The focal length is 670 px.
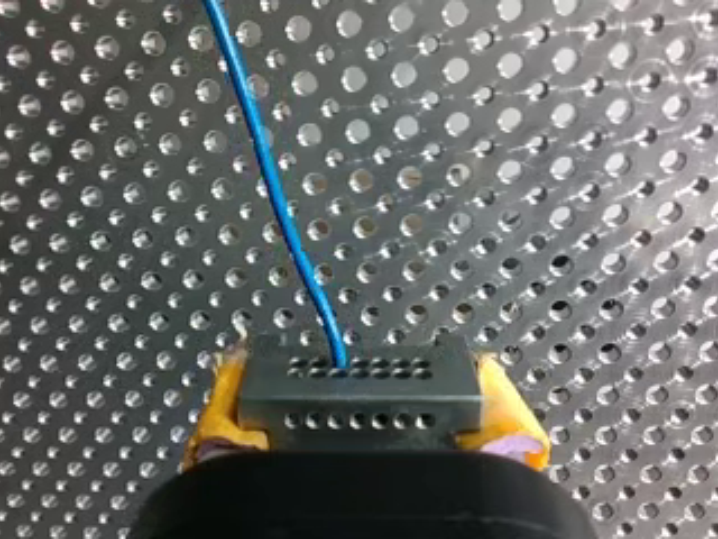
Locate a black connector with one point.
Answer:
(357,389)

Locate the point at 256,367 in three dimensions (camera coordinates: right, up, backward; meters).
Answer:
(-0.018, -0.018, -0.120)

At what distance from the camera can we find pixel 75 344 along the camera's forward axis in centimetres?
32.3

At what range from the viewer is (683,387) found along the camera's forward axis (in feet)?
0.956

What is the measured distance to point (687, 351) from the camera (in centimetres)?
28.6

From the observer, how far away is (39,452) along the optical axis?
34.6cm

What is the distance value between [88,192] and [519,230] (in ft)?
0.616

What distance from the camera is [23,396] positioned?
34.1 cm

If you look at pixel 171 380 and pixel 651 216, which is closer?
pixel 651 216

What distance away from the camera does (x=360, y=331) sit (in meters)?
0.302

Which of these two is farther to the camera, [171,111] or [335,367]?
[171,111]

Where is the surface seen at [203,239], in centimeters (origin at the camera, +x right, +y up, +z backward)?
(-6.9, 1.3, -29.8)

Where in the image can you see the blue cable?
[272, 192]

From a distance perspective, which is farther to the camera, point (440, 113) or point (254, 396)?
point (440, 113)

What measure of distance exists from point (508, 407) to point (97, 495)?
0.299 m

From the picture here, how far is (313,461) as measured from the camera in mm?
82

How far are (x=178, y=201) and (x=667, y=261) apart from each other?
20.6 centimetres

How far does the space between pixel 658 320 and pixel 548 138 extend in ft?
0.295

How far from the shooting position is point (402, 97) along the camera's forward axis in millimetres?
268
